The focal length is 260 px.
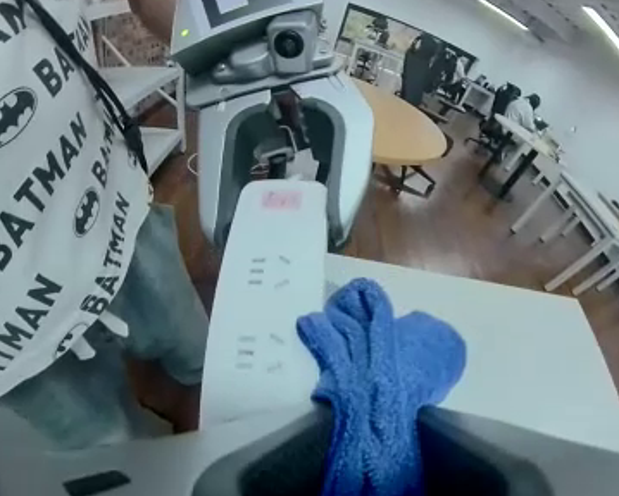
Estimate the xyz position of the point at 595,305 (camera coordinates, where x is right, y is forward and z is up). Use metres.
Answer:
(2.920, 1.609, -0.552)

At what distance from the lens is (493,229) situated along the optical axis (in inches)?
81.32

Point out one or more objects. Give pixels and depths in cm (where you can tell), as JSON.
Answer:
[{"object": "strip", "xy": [264, 293], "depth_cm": 12.2}, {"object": "blue cloth", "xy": [375, 403]}]

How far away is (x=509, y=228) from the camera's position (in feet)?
7.05

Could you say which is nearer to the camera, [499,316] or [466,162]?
[499,316]

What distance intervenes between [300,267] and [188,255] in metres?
1.33

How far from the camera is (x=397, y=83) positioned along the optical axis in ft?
13.49

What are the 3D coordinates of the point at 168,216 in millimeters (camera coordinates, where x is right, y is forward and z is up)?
(-186, 337, 43)

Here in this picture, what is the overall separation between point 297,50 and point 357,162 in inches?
3.06

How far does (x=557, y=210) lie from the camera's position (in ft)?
9.24

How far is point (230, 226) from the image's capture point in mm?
154

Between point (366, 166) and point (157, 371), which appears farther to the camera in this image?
point (157, 371)

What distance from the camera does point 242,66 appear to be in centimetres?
14.6

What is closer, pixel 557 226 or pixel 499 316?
pixel 499 316

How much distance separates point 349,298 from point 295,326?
1.11 inches

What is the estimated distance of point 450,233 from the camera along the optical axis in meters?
1.89

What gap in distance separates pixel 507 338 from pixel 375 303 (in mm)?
424

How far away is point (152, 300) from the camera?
0.34m
